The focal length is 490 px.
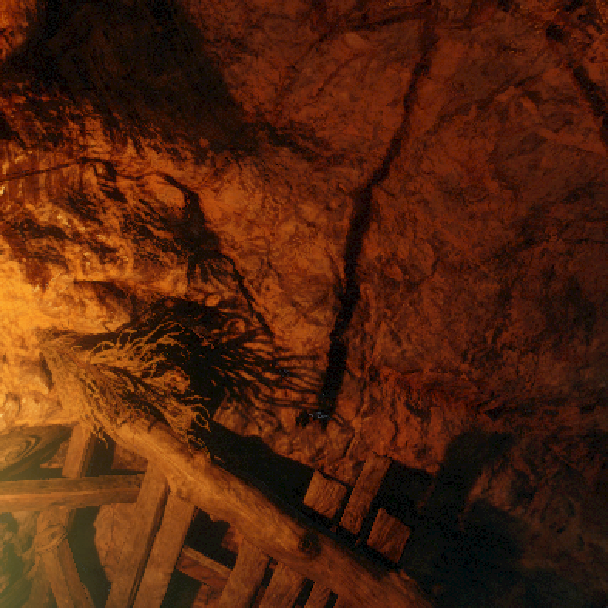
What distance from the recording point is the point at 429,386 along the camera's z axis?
3.94m

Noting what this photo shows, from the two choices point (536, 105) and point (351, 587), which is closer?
point (536, 105)

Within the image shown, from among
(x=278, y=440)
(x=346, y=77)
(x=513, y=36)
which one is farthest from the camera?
(x=278, y=440)

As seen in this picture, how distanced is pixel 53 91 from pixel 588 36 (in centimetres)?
333

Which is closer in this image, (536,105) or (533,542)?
(536,105)

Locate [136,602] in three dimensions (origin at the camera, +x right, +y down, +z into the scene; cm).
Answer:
(-151, 261, 461)

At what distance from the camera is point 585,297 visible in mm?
3574

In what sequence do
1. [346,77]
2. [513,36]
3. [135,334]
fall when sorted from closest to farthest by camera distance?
[513,36] → [346,77] → [135,334]

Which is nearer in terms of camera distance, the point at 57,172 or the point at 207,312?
the point at 57,172

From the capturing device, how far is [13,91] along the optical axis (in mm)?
2630

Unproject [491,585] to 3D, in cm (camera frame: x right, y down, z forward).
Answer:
(147, 221, 435)

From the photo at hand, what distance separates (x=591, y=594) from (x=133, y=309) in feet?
12.9

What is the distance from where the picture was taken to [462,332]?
12.1 ft

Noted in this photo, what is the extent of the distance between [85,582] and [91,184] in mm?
4047

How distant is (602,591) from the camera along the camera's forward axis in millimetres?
3889

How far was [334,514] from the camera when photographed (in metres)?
3.74

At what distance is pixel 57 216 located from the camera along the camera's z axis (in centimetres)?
336

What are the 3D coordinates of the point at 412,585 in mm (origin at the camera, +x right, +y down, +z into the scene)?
(679, 1781, 3460)

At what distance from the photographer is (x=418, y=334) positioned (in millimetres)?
3736

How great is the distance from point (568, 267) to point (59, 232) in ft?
11.8

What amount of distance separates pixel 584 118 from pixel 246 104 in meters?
2.31

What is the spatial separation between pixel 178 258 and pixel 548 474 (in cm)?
316

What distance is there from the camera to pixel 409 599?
3.41 m
